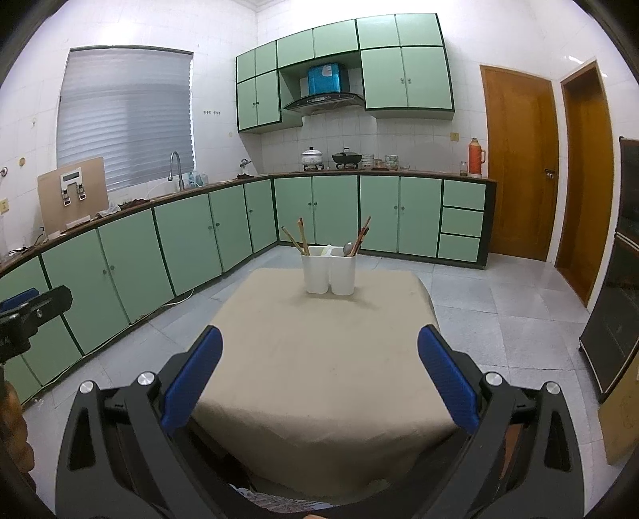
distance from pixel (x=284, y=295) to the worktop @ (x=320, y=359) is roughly 0.28 m
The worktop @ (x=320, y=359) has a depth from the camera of 0.47 m.
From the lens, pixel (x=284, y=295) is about 0.71 m away.
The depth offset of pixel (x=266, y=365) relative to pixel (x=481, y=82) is -1.09 m.
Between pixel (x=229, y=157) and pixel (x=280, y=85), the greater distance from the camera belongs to pixel (x=229, y=157).
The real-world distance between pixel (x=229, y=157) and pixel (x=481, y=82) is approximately 2.87 m.
